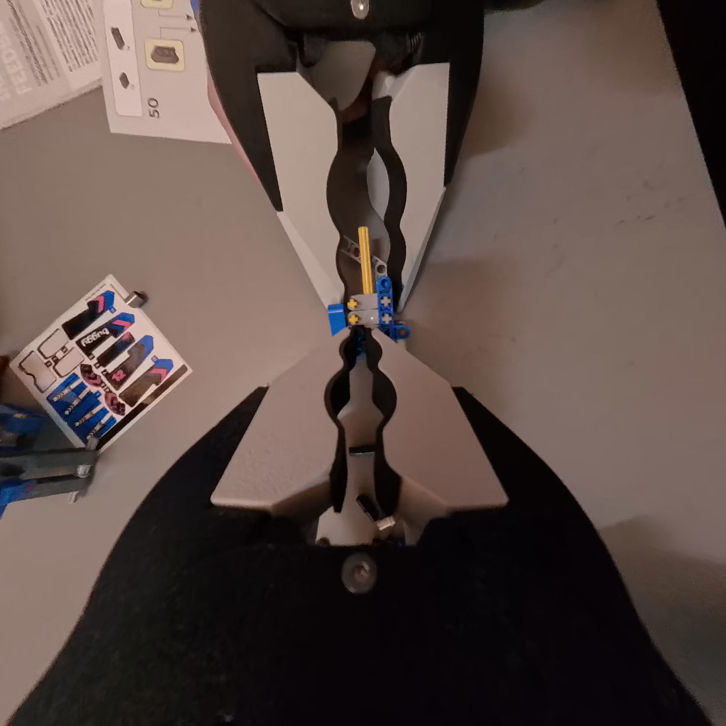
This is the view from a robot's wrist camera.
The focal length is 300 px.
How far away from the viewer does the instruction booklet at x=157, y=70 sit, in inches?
Approximately 7.0 inches.
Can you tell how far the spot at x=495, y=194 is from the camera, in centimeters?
Approximately 18.0 centimeters.
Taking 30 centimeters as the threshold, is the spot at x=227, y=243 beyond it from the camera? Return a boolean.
False
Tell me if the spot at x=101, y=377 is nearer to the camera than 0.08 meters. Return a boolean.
False
